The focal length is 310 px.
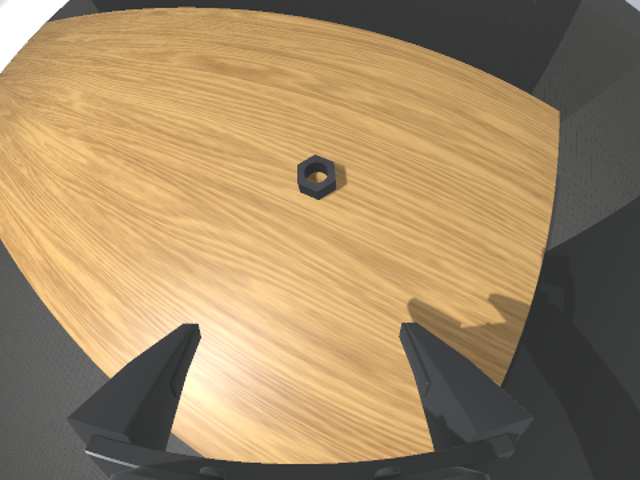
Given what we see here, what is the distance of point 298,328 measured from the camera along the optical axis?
0.286 metres

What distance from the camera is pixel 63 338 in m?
0.927

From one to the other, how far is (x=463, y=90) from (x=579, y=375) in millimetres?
493

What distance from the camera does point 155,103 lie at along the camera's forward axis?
397 millimetres

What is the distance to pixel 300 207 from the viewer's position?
0.324 m

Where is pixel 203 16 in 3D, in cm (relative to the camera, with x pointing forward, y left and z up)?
(46.8, 21.6, 43.6)

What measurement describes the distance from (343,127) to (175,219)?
0.224 metres

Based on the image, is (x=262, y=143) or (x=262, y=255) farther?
(x=262, y=143)

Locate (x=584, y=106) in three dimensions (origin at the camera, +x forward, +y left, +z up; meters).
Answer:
(1.111, -1.390, 0.681)

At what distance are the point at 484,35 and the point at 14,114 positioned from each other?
112.7 cm

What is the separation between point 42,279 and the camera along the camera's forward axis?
321 millimetres

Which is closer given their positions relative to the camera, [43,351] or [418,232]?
[418,232]

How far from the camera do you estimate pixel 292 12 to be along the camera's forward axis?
26.32 inches

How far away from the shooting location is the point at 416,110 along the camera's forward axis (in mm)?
355

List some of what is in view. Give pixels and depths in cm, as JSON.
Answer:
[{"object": "nut", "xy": [312, 168], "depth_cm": 32.7}]

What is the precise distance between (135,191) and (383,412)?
382mm

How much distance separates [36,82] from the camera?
1.637 feet

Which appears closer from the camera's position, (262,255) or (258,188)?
(262,255)
